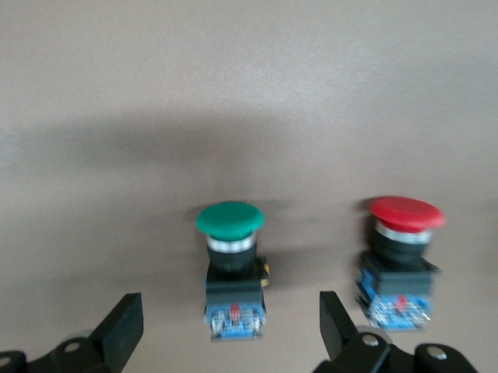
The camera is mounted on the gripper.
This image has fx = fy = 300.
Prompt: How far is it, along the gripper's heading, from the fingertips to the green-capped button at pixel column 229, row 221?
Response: approx. 0.6 cm

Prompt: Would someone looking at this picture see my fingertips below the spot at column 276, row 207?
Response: yes

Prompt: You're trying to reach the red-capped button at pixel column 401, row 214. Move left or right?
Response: right

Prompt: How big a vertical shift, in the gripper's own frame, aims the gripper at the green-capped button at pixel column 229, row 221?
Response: up by 4.1 cm

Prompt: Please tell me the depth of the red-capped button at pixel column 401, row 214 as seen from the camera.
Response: approx. 16.4 cm

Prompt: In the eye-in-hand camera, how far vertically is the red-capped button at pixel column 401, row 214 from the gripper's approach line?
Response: up by 4.5 cm

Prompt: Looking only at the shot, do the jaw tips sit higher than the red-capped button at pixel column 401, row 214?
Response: no

